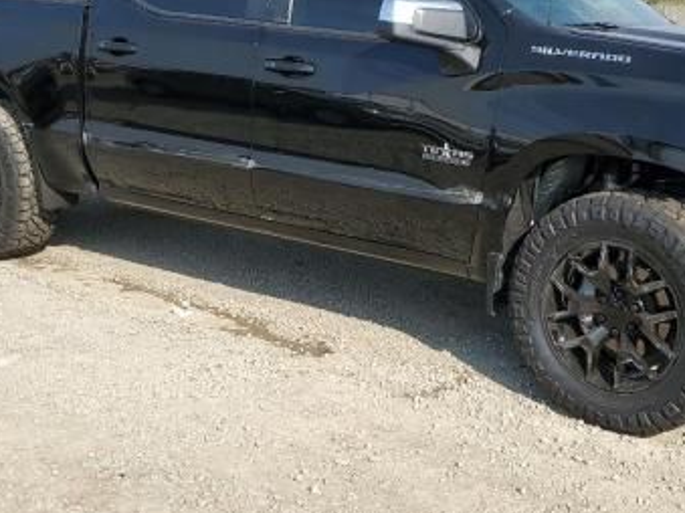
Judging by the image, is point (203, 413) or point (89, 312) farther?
point (89, 312)

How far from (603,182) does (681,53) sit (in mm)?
608

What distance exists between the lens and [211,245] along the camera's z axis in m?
6.61

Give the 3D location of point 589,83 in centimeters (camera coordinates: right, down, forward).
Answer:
(91, -63, 390)

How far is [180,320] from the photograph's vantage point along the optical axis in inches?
205

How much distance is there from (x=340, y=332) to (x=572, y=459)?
1.57 meters

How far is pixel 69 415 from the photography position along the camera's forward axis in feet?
13.5

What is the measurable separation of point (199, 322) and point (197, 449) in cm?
141

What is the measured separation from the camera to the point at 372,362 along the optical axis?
468 cm

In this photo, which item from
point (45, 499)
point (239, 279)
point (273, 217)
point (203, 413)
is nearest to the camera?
point (45, 499)

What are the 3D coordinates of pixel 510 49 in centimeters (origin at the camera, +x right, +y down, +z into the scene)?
(65, -80, 410)

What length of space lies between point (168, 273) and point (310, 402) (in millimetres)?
2008

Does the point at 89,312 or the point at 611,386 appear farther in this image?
the point at 89,312

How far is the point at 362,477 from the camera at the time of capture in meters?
3.64

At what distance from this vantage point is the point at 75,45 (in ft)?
18.0

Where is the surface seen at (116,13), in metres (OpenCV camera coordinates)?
(-1.10, -1.19, 5.35)

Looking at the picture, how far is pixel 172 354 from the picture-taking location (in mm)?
4739

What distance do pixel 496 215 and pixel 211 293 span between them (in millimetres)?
1938

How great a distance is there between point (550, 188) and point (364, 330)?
4.28 feet

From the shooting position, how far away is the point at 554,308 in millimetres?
4055

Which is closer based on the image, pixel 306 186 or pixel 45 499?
pixel 45 499

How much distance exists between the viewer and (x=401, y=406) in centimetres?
422

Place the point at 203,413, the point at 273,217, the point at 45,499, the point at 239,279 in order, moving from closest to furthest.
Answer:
the point at 45,499
the point at 203,413
the point at 273,217
the point at 239,279
